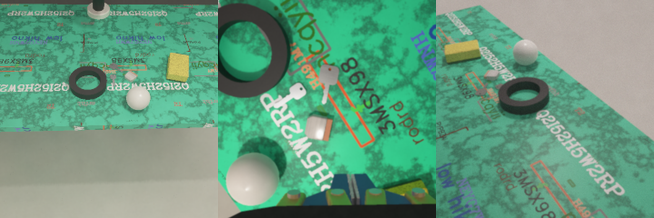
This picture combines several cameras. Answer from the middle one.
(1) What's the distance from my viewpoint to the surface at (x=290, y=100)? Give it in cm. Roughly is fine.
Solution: 39 cm
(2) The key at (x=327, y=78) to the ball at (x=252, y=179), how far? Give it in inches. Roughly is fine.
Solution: 6 in
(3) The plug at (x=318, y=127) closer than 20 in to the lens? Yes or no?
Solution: yes
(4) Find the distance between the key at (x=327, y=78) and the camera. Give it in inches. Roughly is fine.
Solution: 15 in
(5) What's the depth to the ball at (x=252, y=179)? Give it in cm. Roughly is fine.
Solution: 35 cm
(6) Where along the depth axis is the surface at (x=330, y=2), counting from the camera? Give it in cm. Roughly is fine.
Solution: 37 cm
